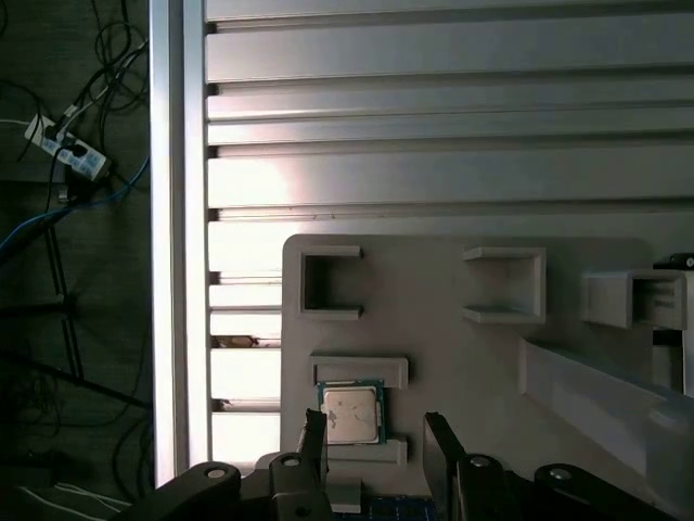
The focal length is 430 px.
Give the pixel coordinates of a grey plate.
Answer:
[434, 359]

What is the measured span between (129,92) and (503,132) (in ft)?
3.818

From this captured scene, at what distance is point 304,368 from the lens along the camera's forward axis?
25.8 cm

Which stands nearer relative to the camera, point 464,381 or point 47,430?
point 464,381

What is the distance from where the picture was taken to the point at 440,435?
0.123 meters

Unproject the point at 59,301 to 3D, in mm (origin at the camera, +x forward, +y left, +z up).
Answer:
(1125, 763, -92)

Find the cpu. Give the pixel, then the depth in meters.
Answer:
(352, 413), 0.243 meters

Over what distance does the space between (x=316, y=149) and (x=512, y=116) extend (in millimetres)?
122

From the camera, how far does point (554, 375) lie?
211 mm

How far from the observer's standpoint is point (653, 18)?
0.838ft

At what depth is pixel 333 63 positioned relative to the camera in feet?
0.873

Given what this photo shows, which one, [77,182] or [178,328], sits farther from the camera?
[77,182]

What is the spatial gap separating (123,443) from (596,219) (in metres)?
1.255

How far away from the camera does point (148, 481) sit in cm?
113.1

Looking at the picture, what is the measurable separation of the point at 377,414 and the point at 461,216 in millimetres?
127

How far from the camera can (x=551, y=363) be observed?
8.42 inches

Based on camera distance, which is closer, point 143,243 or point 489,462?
point 489,462

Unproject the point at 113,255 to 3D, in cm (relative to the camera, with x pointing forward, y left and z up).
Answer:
(113.2, 62.1, 2.9)

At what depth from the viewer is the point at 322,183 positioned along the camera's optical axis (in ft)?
0.874
